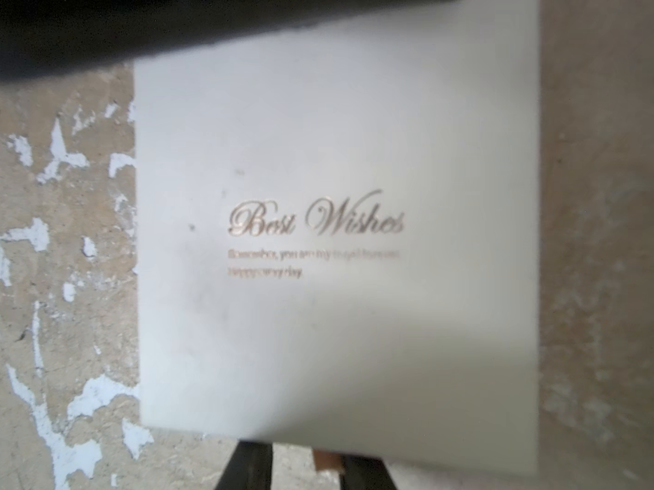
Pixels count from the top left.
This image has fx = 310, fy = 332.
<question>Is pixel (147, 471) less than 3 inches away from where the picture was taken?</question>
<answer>No</answer>
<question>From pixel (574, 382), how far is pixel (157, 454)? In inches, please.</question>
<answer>6.1</answer>
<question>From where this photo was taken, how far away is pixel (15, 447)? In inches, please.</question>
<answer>5.4</answer>
